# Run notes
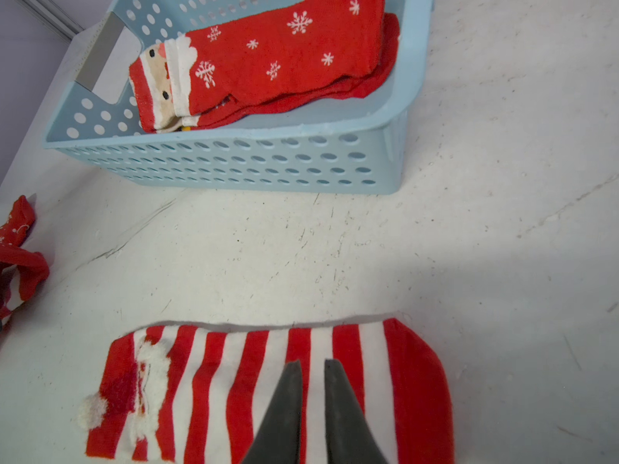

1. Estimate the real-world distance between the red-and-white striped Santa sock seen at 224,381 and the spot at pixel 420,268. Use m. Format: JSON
{"result_m": 0.134}
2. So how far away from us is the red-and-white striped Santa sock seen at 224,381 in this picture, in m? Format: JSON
{"result_m": 0.160}
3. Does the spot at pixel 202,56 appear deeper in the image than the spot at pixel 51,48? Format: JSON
{"result": false}
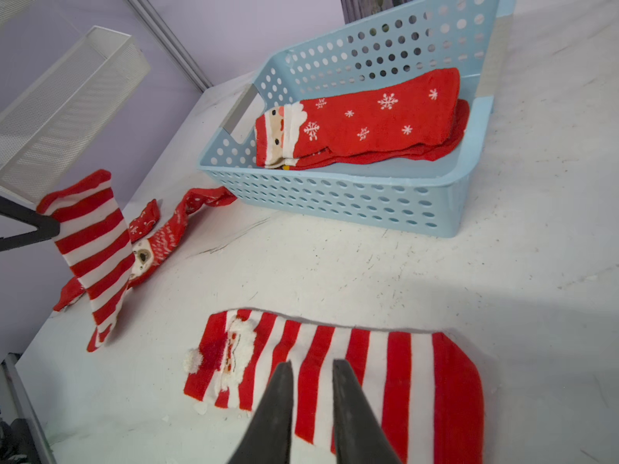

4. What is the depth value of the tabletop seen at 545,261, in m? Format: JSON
{"result_m": 0.178}
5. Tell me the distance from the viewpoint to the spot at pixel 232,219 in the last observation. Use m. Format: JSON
{"result_m": 0.370}
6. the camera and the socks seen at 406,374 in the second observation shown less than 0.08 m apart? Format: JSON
{"result": false}
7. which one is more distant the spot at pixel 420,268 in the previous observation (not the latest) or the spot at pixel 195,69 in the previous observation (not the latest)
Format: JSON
{"result": "spot at pixel 195,69 in the previous observation (not the latest)"}
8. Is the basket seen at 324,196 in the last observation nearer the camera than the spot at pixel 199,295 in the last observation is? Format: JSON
{"result": true}
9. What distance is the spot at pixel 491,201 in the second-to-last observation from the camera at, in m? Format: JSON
{"result_m": 0.150}
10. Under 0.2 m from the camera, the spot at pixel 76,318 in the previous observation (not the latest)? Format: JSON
{"result": false}
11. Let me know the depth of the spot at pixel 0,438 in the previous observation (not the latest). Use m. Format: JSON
{"result_m": 0.251}
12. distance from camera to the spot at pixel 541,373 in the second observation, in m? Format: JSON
{"result_m": 0.154}
